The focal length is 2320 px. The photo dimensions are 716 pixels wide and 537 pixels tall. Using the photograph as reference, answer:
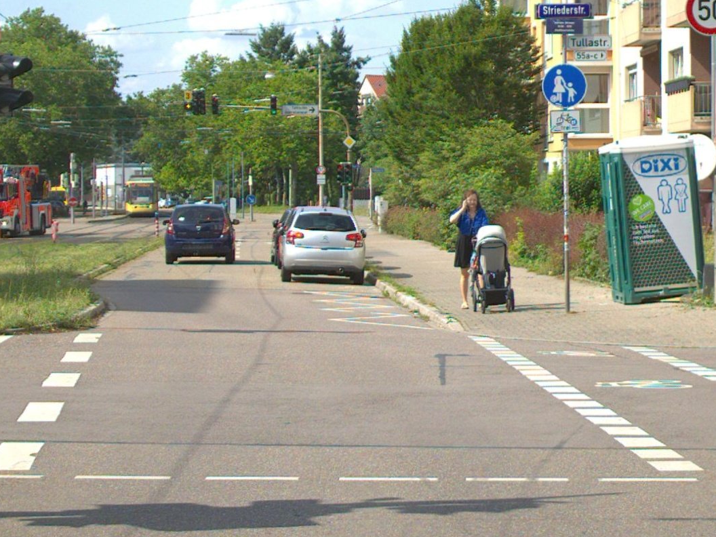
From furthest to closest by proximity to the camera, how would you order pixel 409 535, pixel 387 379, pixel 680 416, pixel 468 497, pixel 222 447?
pixel 387 379 → pixel 680 416 → pixel 222 447 → pixel 468 497 → pixel 409 535

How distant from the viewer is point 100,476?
41.2 feet

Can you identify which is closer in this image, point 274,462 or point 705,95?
point 274,462

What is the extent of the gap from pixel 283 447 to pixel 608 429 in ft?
7.93

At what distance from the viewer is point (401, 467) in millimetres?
13192

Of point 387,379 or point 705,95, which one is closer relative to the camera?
point 387,379

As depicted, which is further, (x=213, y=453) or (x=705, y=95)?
(x=705, y=95)

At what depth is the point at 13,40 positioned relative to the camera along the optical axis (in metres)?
27.1

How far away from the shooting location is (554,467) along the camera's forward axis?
43.3 feet

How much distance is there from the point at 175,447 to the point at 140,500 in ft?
8.35

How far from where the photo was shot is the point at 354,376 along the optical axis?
803 inches

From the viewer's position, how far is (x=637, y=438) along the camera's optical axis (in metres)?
14.9

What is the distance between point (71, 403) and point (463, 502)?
6.03 meters

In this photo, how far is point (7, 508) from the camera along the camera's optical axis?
447 inches

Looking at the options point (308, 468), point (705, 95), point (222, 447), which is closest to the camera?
point (308, 468)

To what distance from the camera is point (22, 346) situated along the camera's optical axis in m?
23.7

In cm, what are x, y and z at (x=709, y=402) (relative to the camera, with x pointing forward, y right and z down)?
(1760, 267, 101)

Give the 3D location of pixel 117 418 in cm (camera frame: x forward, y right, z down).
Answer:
(1604, -165, 102)

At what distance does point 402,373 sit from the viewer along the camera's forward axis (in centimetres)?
2092

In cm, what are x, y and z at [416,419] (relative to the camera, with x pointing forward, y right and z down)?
(1615, 41, 104)

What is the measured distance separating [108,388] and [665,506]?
8.03 m

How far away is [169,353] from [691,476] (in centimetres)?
1100

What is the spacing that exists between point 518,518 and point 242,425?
4.83m
